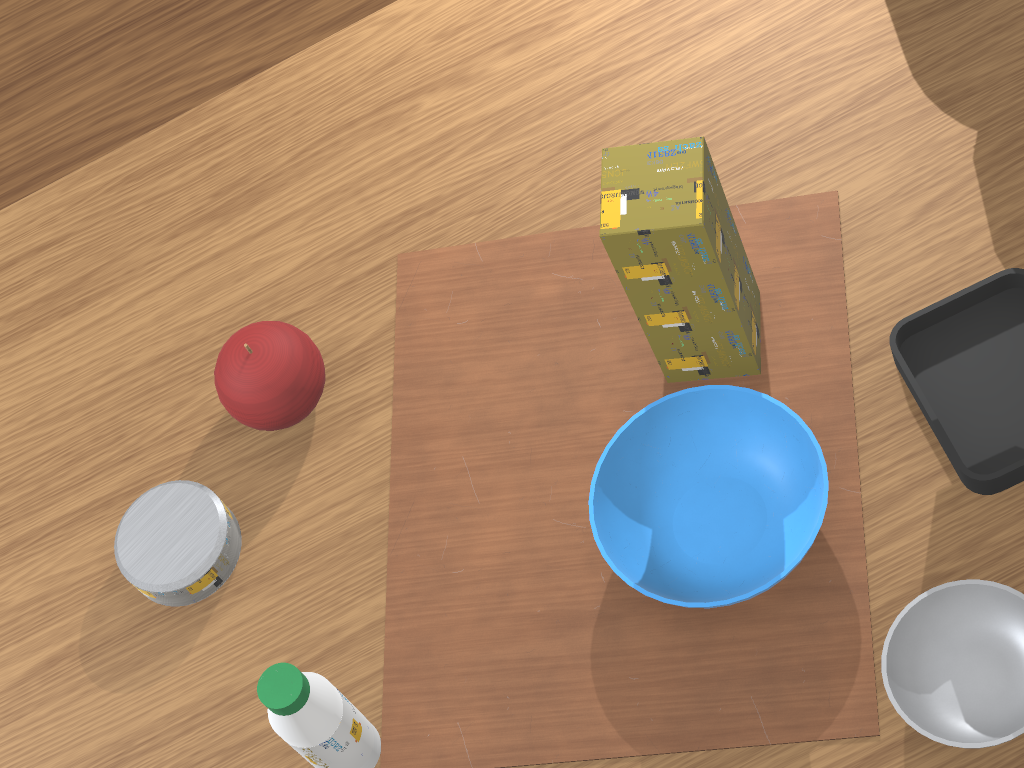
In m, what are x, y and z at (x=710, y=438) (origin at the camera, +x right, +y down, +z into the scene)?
(0.133, 0.036, 1.478)

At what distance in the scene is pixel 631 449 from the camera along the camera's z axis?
1.471m

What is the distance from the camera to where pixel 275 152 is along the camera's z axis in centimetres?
171.4

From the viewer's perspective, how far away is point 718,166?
5.235 feet

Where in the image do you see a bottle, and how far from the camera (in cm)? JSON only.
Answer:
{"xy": [317, 719], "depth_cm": 137.2}

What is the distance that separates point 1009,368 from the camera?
1.456 metres

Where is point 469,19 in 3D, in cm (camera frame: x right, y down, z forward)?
(-3.3, -28.4, 172.2)

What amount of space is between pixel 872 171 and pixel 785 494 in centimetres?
25.8

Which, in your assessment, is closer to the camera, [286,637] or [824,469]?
[824,469]

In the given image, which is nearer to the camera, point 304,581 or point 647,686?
point 647,686

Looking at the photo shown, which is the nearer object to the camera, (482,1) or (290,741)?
(290,741)

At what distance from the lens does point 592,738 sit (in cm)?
141.9

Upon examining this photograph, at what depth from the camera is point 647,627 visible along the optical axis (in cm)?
144.4

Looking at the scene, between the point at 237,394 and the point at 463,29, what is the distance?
0.367m

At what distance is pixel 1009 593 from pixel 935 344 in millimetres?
197

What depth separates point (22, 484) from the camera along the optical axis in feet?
5.365

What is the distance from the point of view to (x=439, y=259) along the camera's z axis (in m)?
1.623

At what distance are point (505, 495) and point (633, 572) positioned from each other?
0.127m
